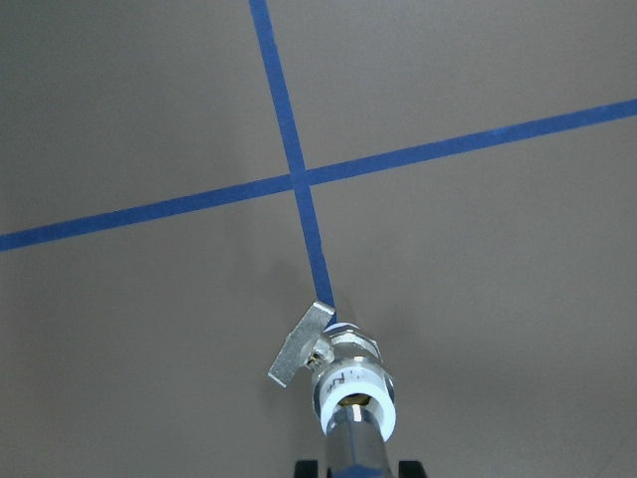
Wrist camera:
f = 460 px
the pipe seen at (353, 454) camera range (centimetres):
15
lens-to-mid-table PPR valve seen at (351, 383) distance (centimetres):
19
depth reading for the spot at pixel (233, 99) (centimetres):
27
distance camera to the spot at pixel (429, 261) (centimetres):
29
direct distance the spot at pixel (76, 53)–the mid-table PPR valve seen at (351, 383) (centimetres):
24
estimated depth of the spot at pixel (476, 226) (centimetres):
28
the spot at pixel (76, 53) behind the spot at pixel (371, 453) (depth) (centimetres):
12
